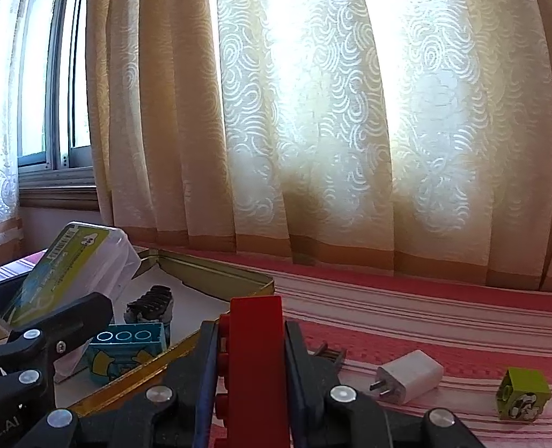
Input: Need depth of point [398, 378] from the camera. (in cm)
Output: Around 22.0 centimeters
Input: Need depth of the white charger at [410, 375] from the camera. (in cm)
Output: Around 22.2 centimeters
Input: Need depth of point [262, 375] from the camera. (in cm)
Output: Around 9.4 centimeters
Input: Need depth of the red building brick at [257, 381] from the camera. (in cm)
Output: Around 9.2 centimeters
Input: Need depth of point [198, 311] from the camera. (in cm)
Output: Around 35.0 centimeters
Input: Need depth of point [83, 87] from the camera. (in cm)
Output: Around 81.5 centimeters
